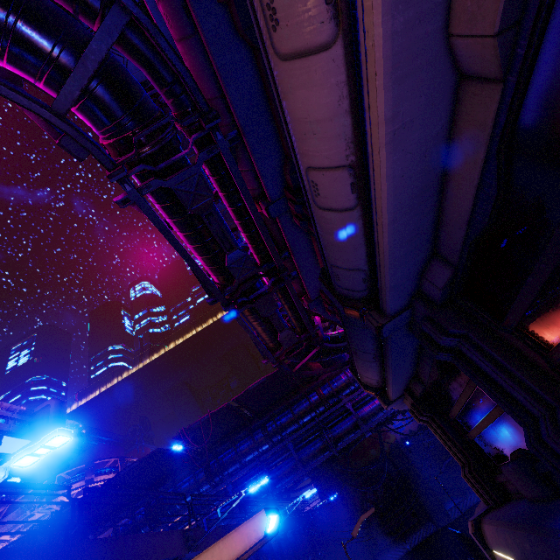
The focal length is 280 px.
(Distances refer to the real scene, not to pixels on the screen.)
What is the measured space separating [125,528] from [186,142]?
2605 centimetres

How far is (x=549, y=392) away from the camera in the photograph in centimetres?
333

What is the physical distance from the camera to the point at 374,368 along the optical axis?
7648mm

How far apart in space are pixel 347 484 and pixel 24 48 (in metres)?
23.5

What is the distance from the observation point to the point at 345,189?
3328 millimetres

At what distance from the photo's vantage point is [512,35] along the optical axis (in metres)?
1.91

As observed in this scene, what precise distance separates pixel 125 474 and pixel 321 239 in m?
22.0

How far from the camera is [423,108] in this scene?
242cm

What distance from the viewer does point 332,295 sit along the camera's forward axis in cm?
546

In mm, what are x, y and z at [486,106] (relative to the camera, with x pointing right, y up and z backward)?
(1709, 1441, -2322)

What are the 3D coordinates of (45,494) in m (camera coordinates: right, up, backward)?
(-5.48, -5.01, -6.53)

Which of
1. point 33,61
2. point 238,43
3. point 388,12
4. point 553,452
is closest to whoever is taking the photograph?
point 388,12

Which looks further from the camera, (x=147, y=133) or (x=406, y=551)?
(x=406, y=551)

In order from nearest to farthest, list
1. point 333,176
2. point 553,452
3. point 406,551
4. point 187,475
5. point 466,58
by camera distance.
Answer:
point 466,58 < point 333,176 < point 553,452 < point 187,475 < point 406,551

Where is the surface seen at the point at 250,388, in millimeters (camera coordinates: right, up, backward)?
(-1951, -7252, -18641)

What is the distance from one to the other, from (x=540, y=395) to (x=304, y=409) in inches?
772

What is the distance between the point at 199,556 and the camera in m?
1.92

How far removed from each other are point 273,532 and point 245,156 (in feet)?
24.1

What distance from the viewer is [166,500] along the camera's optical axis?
20.2 metres

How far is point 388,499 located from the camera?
25.7m

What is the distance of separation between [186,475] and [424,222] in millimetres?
25556

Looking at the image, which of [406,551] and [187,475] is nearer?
[187,475]
